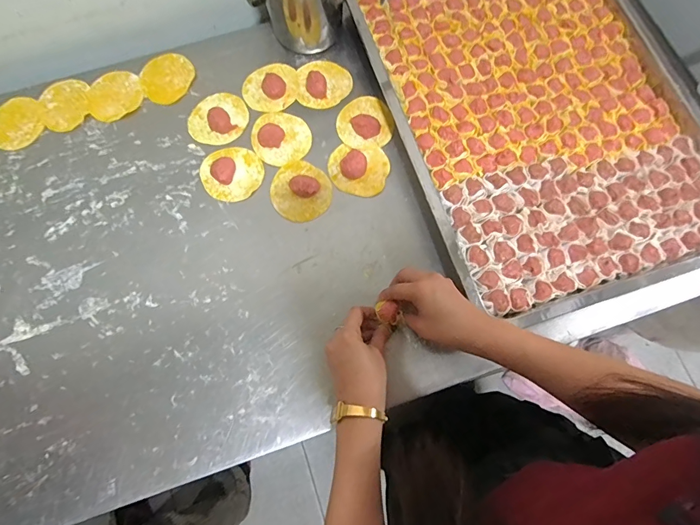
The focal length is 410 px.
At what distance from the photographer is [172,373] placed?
485 mm

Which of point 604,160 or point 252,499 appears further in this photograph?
point 252,499

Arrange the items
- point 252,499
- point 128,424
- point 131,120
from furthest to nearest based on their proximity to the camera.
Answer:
1. point 252,499
2. point 131,120
3. point 128,424

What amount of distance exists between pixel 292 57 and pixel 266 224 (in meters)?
0.27

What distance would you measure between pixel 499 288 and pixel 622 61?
0.38m

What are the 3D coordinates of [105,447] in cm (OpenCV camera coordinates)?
(-28.0, 21.2, 46.4)

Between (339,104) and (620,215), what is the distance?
404 millimetres

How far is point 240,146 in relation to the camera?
0.57 meters

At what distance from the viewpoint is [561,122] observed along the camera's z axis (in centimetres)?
54.6

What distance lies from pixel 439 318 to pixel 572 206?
24.4 cm

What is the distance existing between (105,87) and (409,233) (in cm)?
49.4

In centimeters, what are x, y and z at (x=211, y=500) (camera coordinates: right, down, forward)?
(-29.9, 51.5, 87.7)

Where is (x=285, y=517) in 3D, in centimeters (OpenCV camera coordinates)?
(-17.0, 67.5, 107.3)

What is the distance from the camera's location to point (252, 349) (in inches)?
19.50

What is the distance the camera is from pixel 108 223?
54.0cm

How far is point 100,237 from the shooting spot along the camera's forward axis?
53.3 cm

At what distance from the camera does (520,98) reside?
55.9cm

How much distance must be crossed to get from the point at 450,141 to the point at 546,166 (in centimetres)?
12.7

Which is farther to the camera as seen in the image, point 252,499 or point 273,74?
point 252,499

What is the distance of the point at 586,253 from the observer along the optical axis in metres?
0.49

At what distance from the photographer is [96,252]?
52.7 cm

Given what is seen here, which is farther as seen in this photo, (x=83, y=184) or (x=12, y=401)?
(x=83, y=184)

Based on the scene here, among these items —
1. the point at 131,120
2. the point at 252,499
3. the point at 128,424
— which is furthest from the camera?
the point at 252,499
